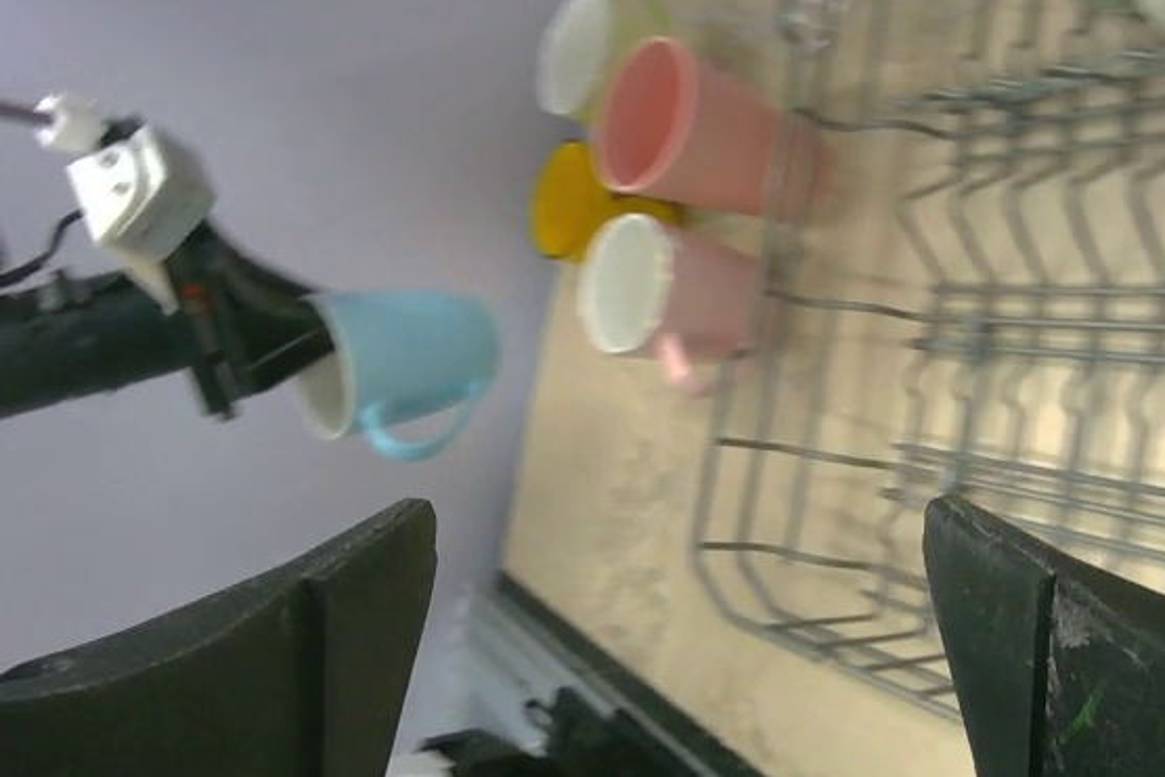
depth at the yellow mug located at (602, 19) (cm)	54.9
width (the light blue cup located at (415, 352)) (cm)	9.5
dist the light blue cup located at (415, 352) to the yellow mug located at (602, 19) (cm)	26.5
the light blue cup located at (415, 352) depth value (cm)	46.5
